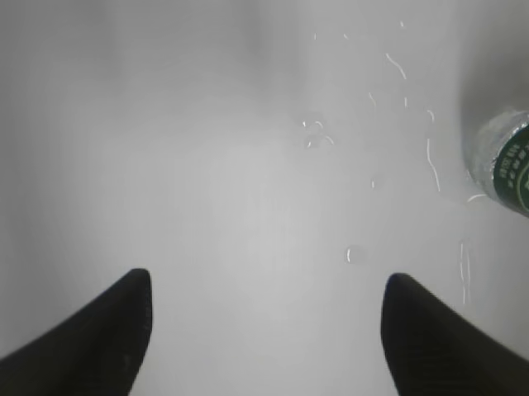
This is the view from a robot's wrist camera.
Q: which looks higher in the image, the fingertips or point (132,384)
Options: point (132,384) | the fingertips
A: the fingertips
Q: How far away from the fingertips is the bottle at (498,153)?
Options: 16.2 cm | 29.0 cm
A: 16.2 cm
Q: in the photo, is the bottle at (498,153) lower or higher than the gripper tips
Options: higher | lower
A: higher
